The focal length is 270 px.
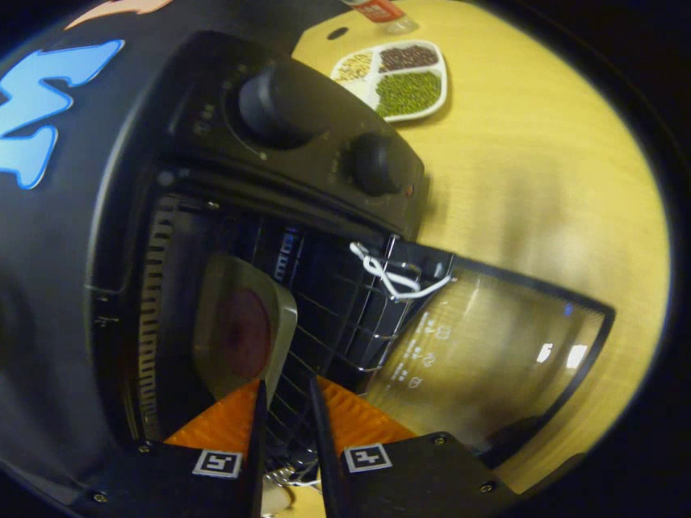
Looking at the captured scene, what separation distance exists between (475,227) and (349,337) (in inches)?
4.97

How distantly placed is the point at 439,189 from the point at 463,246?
5.5 centimetres

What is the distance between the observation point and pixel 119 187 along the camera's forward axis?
5.1 cm

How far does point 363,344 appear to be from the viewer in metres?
0.15

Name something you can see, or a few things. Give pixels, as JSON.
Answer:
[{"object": "white divided tray", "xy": [395, 80]}, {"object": "cream dish", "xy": [238, 319]}, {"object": "electric oven", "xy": [246, 221]}, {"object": "wire rack", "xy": [327, 319]}]

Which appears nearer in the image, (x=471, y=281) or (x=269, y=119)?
(x=269, y=119)

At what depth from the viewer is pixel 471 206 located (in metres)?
0.18

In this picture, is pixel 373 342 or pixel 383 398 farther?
pixel 383 398

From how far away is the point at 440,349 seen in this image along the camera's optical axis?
0.17 m

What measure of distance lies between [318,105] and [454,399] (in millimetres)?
218

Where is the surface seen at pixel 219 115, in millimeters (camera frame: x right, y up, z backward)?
(-38, 56, -66)

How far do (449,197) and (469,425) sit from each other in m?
0.20

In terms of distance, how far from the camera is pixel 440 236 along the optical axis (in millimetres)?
191

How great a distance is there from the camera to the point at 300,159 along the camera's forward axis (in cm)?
9.5

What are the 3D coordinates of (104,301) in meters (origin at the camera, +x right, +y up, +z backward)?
(-0.077, -0.015, -0.055)

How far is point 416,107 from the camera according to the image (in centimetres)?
19.2

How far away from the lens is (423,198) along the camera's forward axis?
0.19 metres

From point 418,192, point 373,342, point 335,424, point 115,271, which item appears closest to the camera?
point 115,271
